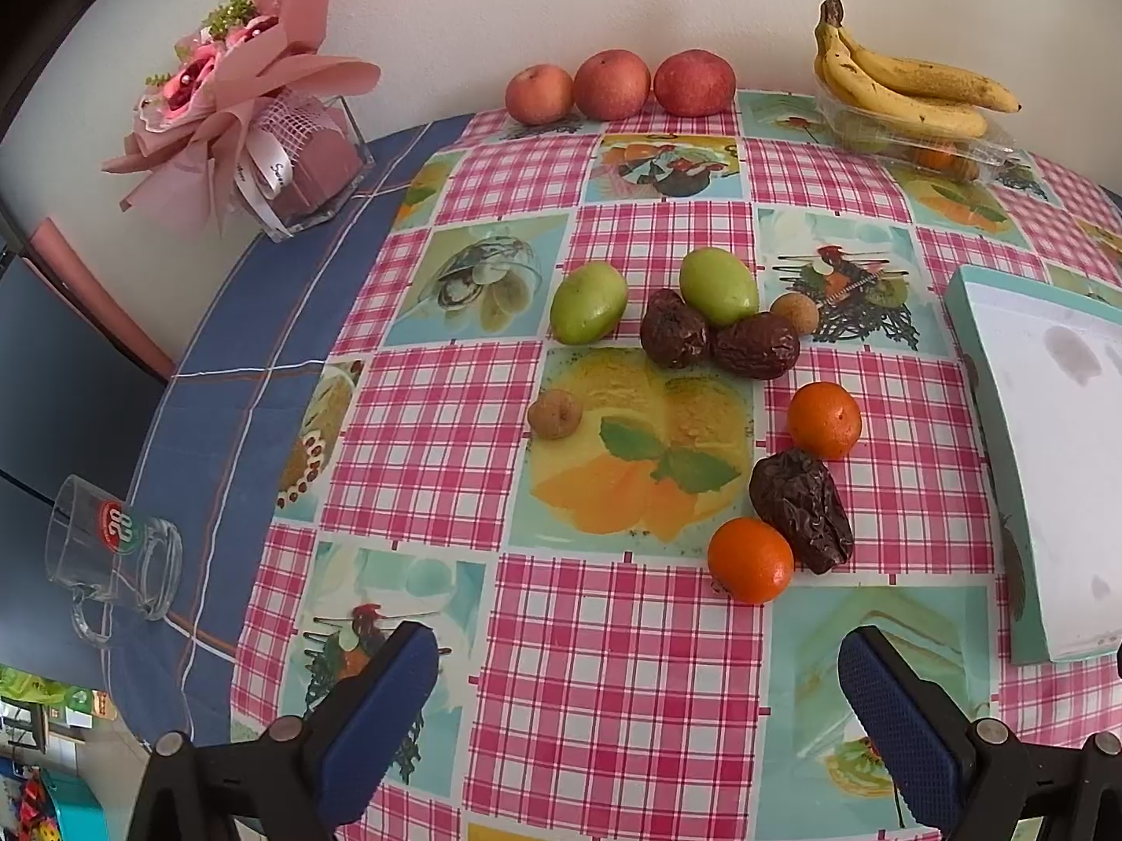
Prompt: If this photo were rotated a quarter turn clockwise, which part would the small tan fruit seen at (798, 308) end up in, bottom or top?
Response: Bottom.

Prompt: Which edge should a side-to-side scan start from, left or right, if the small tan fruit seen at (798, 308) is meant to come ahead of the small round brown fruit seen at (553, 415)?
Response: Right.

